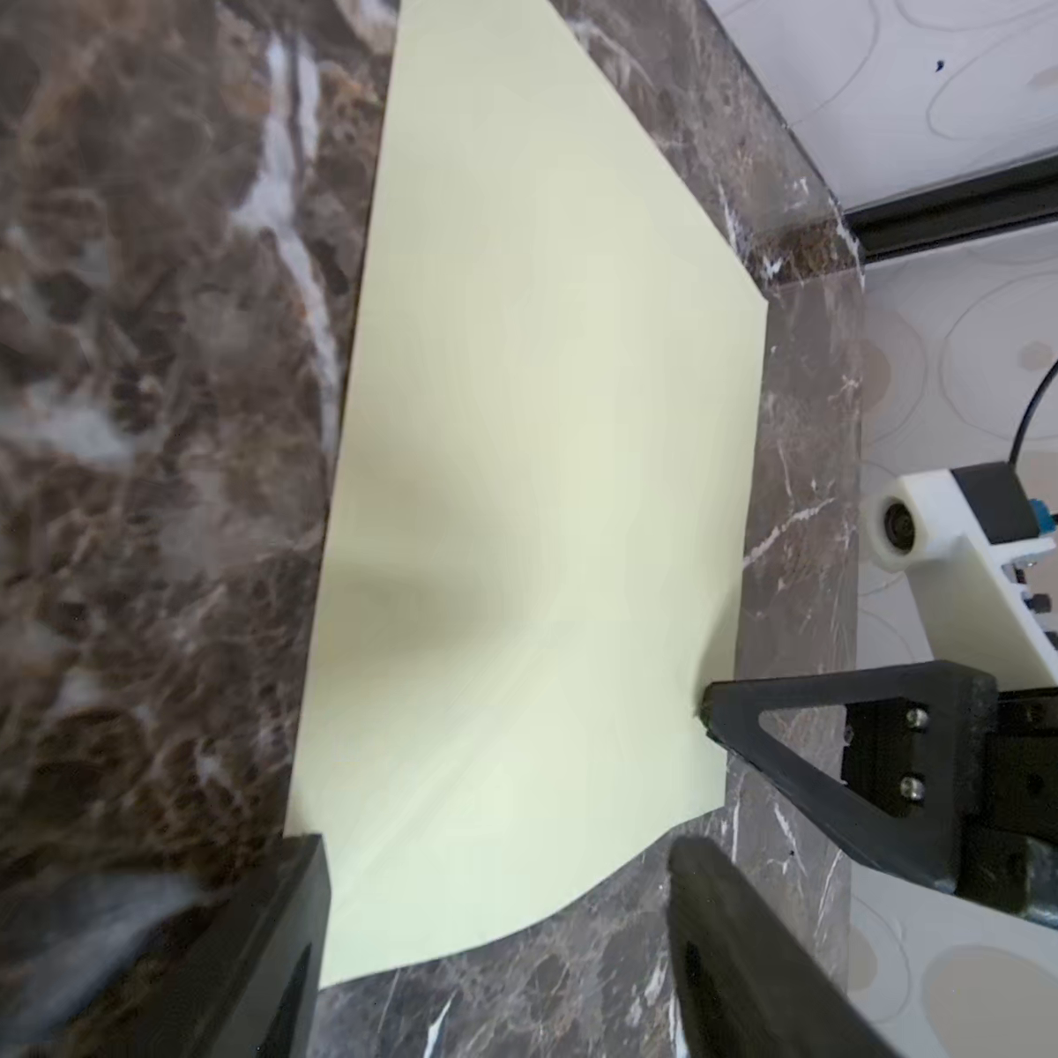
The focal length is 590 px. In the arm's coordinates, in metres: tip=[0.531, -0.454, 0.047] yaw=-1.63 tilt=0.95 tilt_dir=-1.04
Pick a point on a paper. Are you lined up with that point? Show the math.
Paper: at (528, 611)
Spot straight below the gripper: (389, 813)
Gap right in the picture ≈ 0.041 m
Gap up in the picture ≈ 0.031 m
Picture right, in the arm's axes = (cos(yaw), sin(yaw)) = (cos(-1.63), sin(-1.63)) = (-0.059, -0.998)
Picture up, in the arm's axes = (-sin(yaw), cos(yaw)) = (0.998, -0.059)
Move = gap right × picture right + gap up × picture up = 0.041 × (-0.059, -0.998) + 0.031 × (0.998, -0.059) = (0.029, -0.043) m
New position = tip + move = (0.531, -0.454) + (0.029, -0.043) = (0.560, -0.497) m
Length of the move = √(0.029² + (-0.043)²) = 0.052 m
Lined up (within 0.02 m)? 0.052 ≥ 0.02, so no
